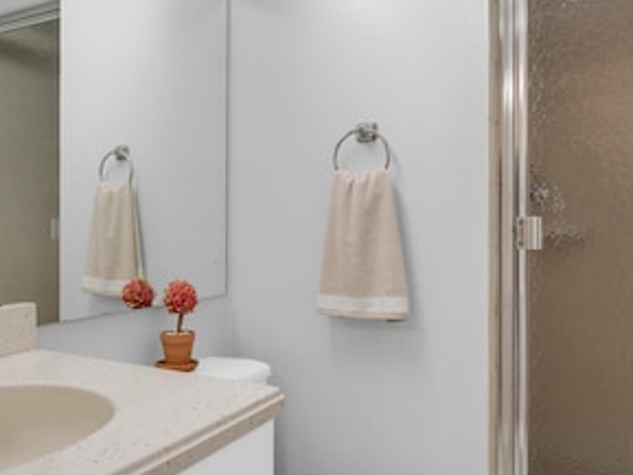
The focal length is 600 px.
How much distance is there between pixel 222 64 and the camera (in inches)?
71.8

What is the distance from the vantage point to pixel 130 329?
1.48 m

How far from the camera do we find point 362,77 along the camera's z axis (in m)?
1.68

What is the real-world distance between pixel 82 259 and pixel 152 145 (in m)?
0.39

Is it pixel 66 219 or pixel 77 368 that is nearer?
pixel 77 368

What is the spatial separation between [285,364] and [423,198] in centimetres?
63

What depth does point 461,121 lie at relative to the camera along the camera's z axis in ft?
5.18

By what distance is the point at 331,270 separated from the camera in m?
1.66

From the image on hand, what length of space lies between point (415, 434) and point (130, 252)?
2.88 ft

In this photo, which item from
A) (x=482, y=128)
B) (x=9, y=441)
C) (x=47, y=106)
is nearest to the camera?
(x=9, y=441)

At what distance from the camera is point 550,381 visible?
1657 millimetres

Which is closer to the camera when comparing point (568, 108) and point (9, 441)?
point (9, 441)

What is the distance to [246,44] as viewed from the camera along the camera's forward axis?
72.0 inches

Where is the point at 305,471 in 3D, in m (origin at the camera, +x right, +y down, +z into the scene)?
(-0.05, 0.68, 1.78)

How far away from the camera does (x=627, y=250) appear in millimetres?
1594

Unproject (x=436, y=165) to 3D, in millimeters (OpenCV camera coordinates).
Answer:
(296, -188, 1608)

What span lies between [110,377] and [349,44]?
1161mm

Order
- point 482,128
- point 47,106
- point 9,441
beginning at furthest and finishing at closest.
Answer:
1. point 482,128
2. point 47,106
3. point 9,441

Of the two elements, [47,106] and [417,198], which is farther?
[417,198]

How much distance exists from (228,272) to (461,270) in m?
0.69

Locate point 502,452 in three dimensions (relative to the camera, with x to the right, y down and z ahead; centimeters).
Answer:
(47, 56, 167)

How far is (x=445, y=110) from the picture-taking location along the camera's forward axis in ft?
5.23

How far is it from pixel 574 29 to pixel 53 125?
1.31 m
